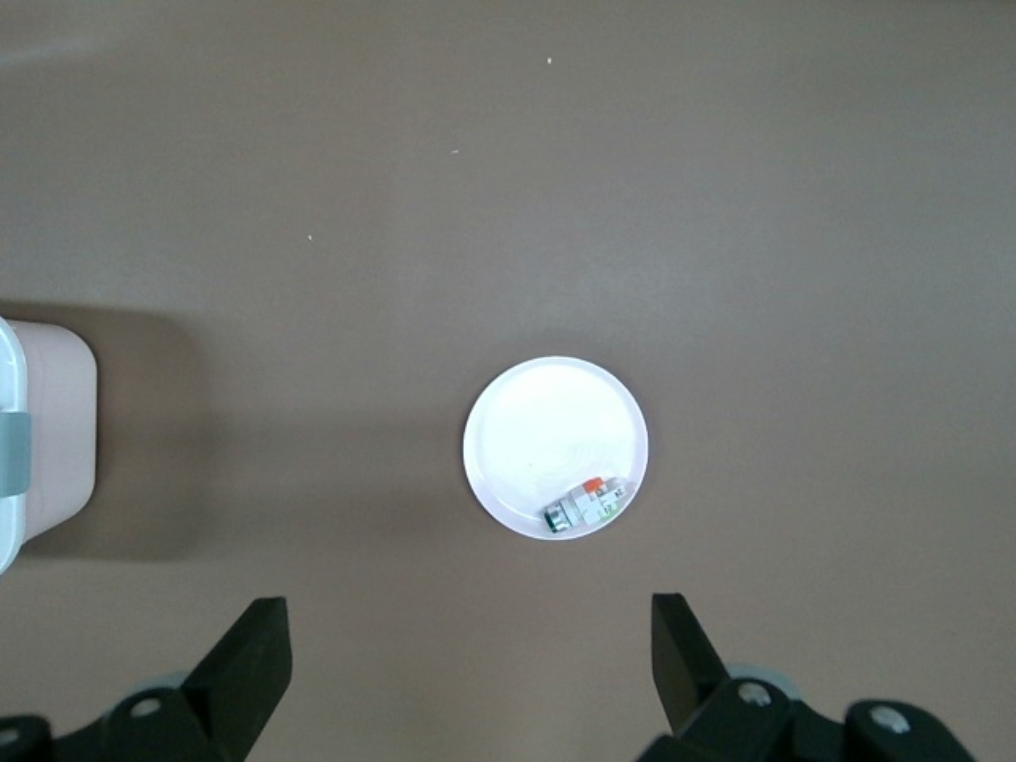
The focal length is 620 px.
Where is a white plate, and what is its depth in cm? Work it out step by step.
Position in the image: (524, 429)
Endpoints: (462, 448), (648, 448)
Size in pixels = 648 - 462 = 186 px
Physical size: about 18.7 cm
Depth = focal length * physical size / size in pixels = 620 * 18.7 / 186 = 62.3 cm
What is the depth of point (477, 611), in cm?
64.1
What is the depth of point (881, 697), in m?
0.652
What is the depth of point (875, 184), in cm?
61.6
